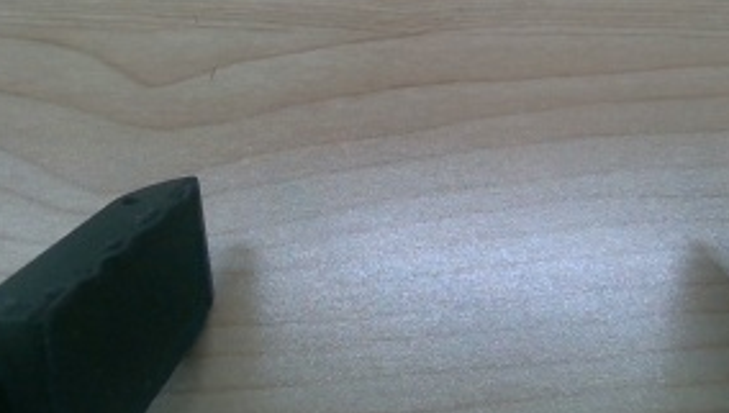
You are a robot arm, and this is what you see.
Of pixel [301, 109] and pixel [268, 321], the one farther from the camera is pixel [301, 109].
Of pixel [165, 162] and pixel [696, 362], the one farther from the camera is pixel [165, 162].
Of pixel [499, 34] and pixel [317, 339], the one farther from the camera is pixel [499, 34].
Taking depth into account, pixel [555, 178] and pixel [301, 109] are 6.9 centimetres apart.
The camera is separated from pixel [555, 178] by 13.7 centimetres.
